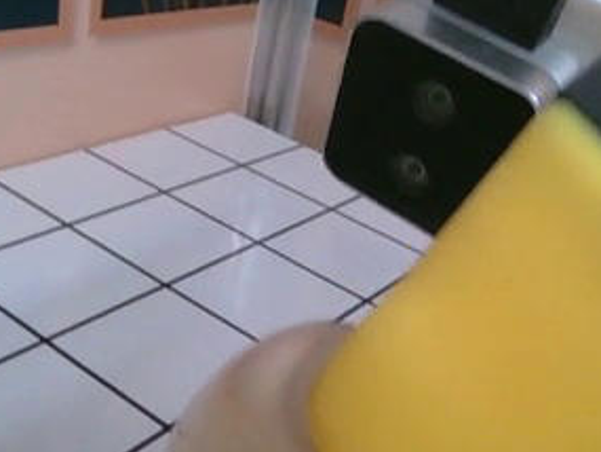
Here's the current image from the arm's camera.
Depth estimate for the point at (171, 377), please.
0.477 m

Can you tell if the point at (49, 406) is closer to the camera than the point at (70, 235)? Yes or no?
Yes

Tell me whether the point at (176, 248) is closer to the camera than the point at (422, 275). Yes or no?
No

Kindly provide the distance between the point at (171, 377) and the point at (245, 15).
0.473 m

i need the depth for the point at (74, 151)
0.725 m

The point at (245, 15) closer than 0.4 m to the lens? Yes or no?
No

How far is the point at (49, 406) to the point at (176, 248)?
0.194 m

